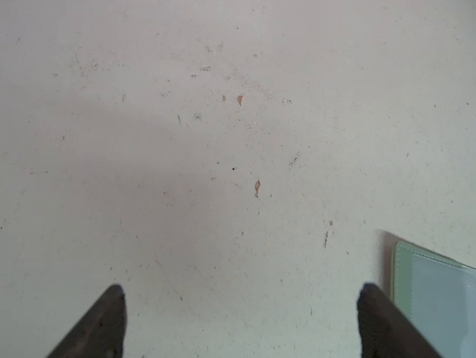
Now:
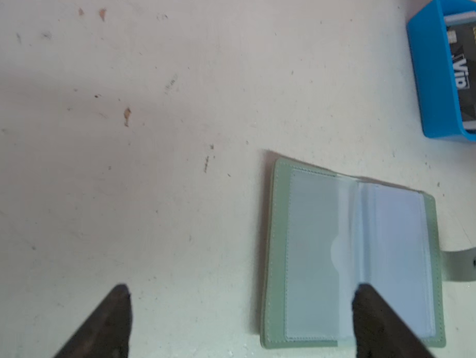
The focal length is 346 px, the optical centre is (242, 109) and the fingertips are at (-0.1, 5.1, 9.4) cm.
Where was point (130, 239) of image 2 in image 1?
[258, 303]
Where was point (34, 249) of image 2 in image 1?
[181, 299]
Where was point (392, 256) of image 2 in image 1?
out of view
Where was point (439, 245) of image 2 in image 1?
out of view
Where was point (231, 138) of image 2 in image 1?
[349, 216]
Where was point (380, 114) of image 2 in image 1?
out of view
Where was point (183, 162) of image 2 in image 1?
[304, 235]
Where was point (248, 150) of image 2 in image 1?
[366, 230]
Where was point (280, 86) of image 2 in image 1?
[396, 168]
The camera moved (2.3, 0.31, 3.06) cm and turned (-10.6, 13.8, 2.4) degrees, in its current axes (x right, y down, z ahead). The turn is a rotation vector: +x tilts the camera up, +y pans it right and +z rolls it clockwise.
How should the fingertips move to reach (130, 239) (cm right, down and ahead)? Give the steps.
Same point in image 1: (258, 303)
Lens distortion: small
With the camera's turn undone = (258, 303) rotated by (10.6, -13.8, -2.4) degrees = (182, 229)
Shift in x = 182 - 130 = 52 px
Pixels from centre = 182 - 242 = -60 px
Depth = (focal length * move right - pixels from centre * move ahead) / shift = (346 * 2.3 - (-60) * 3.06) / 52 = (795.8 - (-183.6)) / 52 = 979.4 / 52 = 18.8 cm
Right of the camera ≈ -6.1 cm
Down from the camera ≈ 6.6 cm
Offset = (right, down, depth) - fingertips = (-6.1, 6.6, 18.8) - (-0.1, 5.1, 9.4) = (-6.0, 1.5, 9.4) cm
Would the fingertips close on that exact spot? no
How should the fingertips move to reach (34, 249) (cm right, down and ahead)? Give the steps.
Same point in image 1: (181, 299)
Lens distortion: small
With the camera's turn undone = (181, 299) rotated by (10.6, -13.8, -2.4) degrees = (105, 236)
Shift in x = 105 - 34 = 71 px
Pixels from centre = 105 - 242 = -137 px
Depth = (focal length * move right - pixels from centre * move ahead) / shift = (346 * 2.3 - (-137) * 3.06) / 71 = (795.8 - (-419.22)) / 71 = 1215.02 / 71 = 17.1 cm
Right of the camera ≈ -10.3 cm
Down from the camera ≈ 6.5 cm
Offset = (right, down, depth) - fingertips = (-10.3, 6.5, 17.1) - (-0.1, 5.1, 9.4) = (-10.2, 1.4, 7.7) cm
Would the fingertips close on that exact spot? no
